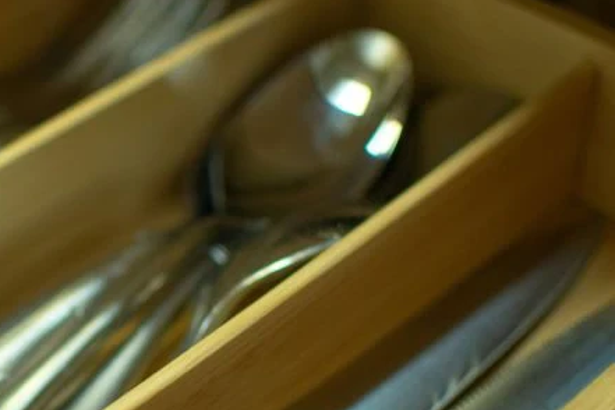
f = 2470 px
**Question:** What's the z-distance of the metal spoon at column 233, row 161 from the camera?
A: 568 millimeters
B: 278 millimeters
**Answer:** A

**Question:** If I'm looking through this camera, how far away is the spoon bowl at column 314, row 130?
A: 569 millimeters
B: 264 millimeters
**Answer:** A

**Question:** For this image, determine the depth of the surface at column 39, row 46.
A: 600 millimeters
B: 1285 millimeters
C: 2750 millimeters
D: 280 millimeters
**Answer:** A

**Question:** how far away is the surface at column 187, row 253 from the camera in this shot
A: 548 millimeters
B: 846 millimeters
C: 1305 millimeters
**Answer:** A

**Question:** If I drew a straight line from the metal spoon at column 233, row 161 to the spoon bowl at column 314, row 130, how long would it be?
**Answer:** 20 millimeters.

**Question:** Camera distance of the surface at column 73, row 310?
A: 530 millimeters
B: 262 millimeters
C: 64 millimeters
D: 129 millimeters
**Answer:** A

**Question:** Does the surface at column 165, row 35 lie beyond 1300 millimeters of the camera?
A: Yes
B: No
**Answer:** B

